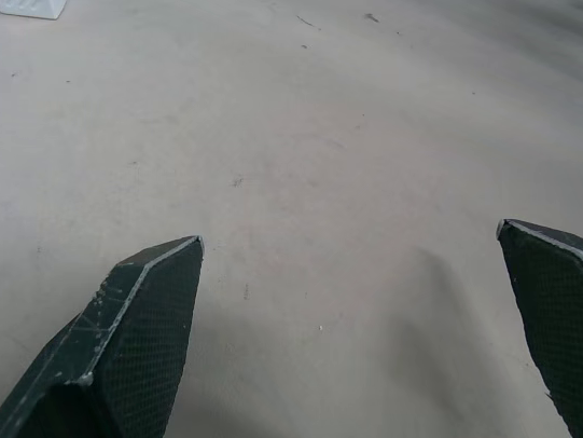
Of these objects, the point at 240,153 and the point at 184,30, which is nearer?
the point at 240,153

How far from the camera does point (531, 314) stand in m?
0.082

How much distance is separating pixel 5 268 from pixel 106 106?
0.216 ft

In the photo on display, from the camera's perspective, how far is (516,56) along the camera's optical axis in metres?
0.206

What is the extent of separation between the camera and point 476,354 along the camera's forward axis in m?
0.100

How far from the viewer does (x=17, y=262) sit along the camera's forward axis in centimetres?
10.4

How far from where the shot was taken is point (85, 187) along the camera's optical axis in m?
0.122

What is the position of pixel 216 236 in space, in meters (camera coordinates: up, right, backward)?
(-0.005, -0.020, -0.115)

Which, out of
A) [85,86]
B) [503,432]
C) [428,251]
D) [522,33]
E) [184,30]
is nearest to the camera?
[503,432]

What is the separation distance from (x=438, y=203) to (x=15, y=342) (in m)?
0.116

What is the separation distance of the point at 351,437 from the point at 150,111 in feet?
0.387

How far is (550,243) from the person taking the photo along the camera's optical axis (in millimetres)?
76

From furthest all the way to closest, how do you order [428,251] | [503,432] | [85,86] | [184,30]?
1. [184,30]
2. [85,86]
3. [428,251]
4. [503,432]

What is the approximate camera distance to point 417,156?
0.475 ft

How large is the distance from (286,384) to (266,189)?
0.058 metres

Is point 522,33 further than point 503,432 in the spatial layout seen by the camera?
Yes

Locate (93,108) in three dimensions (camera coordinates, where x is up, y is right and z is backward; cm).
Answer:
(3.7, -6.6, -14.4)

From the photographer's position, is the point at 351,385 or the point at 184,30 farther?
the point at 184,30

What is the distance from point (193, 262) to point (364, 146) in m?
0.076

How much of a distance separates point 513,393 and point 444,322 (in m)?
0.022

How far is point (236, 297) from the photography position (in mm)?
104

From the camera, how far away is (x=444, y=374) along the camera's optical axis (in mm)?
96

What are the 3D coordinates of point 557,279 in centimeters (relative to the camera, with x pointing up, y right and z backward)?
(-1.1, 4.8, -7.4)
